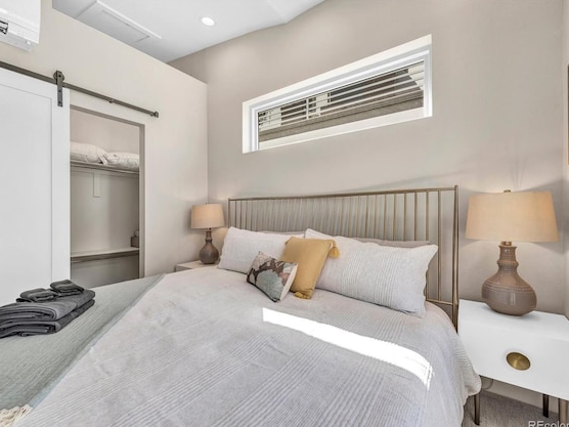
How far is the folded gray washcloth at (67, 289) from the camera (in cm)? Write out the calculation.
Edges: (50, 290), (82, 287)
Actual span ≈ 17.0 cm
Span in pixels = √((82 - 50)² + (290 - 287)²) = 32 px
Focal length ≈ 270 px
Distance = focal length × actual span / span in pixels = 270 × 17.0 / 32 = 143.4 cm
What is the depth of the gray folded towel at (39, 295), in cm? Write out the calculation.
Edges: (19, 295), (58, 295)
Actual span ≈ 18.9 cm
Span in pixels = 58 - 19 = 39 px
Distance = focal length × actual span / span in pixels = 270 × 18.9 / 39 = 130.8 cm
